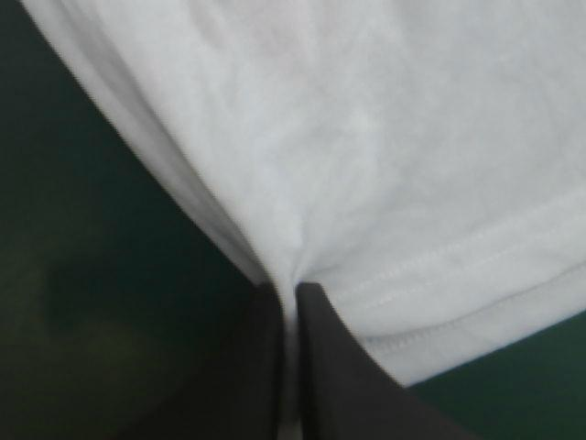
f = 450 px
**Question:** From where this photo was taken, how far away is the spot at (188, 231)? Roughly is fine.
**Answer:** roughly 5 inches

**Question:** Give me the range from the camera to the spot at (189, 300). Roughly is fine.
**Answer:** roughly 5 inches

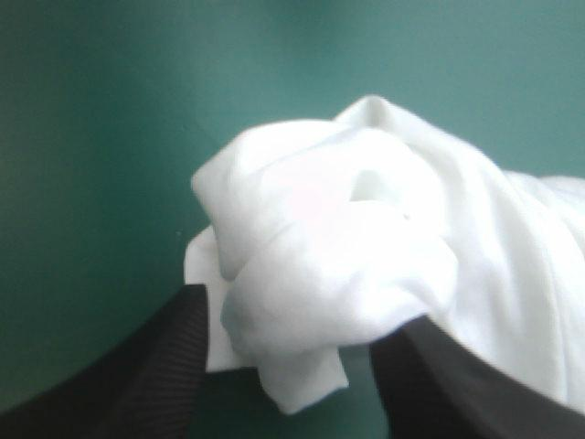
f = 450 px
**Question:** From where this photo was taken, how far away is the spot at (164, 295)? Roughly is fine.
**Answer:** roughly 7 inches

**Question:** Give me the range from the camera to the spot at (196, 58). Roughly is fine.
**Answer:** roughly 8 inches

